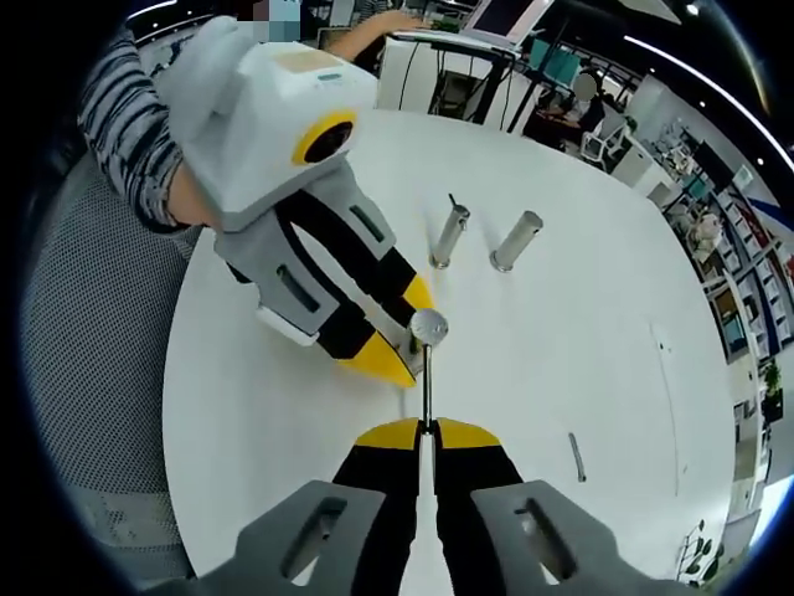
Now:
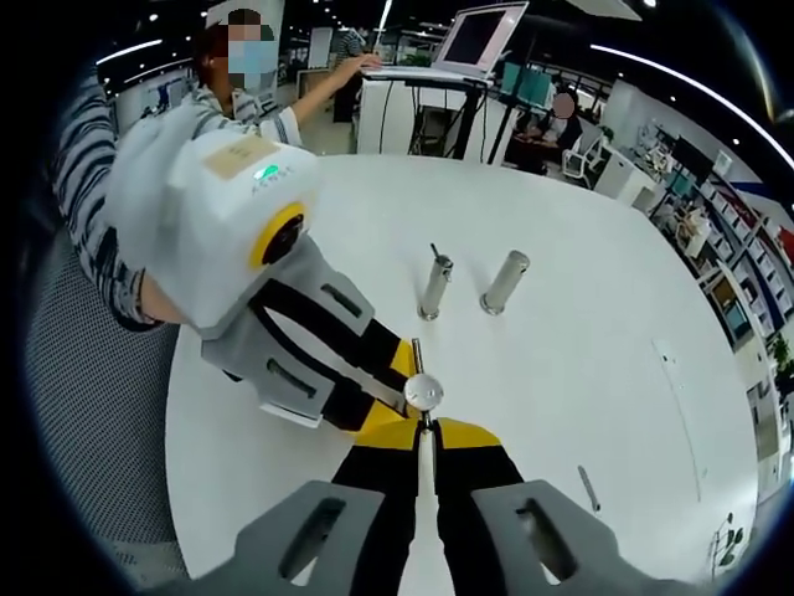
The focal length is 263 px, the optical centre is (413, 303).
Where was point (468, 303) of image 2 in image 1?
[478, 257]
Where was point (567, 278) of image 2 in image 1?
[575, 250]
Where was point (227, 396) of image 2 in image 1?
[233, 324]
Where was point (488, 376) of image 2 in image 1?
[491, 329]
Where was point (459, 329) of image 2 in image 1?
[468, 280]
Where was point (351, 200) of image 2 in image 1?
[370, 150]
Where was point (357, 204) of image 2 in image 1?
[376, 154]
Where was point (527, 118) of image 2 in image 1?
[551, 96]
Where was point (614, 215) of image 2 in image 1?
[627, 202]
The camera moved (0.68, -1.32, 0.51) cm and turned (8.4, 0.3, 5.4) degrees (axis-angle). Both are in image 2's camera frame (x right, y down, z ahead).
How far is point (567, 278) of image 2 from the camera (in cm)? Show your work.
Same point in image 1: (575, 250)
Lens distortion: too large to triangulate
Depth by eye ~ 29.5 cm
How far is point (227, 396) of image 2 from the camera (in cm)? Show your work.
Same point in image 1: (233, 324)
Lens distortion: too large to triangulate
Depth by eye ~ 15.2 cm
